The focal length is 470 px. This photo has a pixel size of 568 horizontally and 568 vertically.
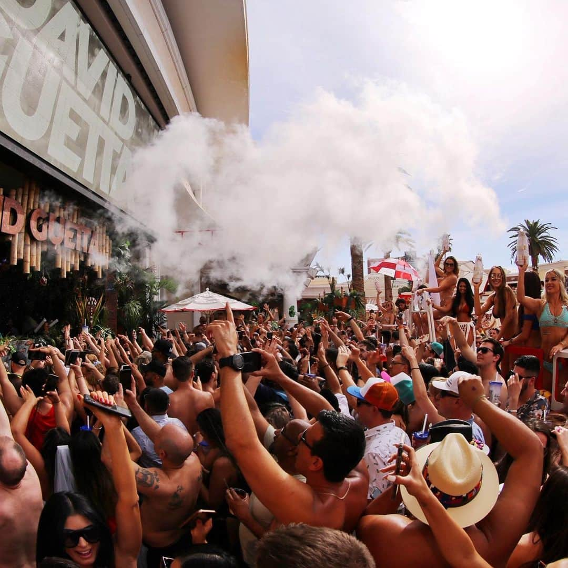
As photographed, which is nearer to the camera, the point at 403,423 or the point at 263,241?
the point at 403,423

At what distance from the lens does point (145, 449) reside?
116 inches

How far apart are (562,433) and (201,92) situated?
16885mm

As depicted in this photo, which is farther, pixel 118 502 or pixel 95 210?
pixel 95 210

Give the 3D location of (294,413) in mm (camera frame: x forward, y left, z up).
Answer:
(3131, -69, -863)

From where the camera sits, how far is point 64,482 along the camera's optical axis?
241 cm

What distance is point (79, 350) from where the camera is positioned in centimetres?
514

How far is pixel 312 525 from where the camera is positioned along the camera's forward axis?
1.58 meters

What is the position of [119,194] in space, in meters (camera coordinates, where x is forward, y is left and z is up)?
(10.58, 3.72, 2.01)

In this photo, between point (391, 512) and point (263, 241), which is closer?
point (391, 512)

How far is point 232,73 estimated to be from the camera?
51.3ft

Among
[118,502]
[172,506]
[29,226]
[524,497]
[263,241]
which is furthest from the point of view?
[263,241]

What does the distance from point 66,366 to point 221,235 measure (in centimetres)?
840

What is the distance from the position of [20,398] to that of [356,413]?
2.51 metres

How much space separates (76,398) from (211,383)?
3.79ft

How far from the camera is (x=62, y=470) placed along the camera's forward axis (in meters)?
2.42

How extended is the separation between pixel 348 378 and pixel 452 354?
1637 millimetres

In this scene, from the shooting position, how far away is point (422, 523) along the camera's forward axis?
5.08ft

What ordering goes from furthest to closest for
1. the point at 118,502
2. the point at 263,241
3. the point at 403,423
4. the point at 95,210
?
1. the point at 263,241
2. the point at 95,210
3. the point at 403,423
4. the point at 118,502

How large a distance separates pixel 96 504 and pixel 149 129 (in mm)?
12288

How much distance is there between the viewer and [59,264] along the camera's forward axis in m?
9.02

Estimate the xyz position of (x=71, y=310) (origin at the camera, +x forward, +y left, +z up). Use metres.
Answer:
(12.41, 5.63, -0.70)

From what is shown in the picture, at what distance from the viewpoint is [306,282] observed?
23.2m
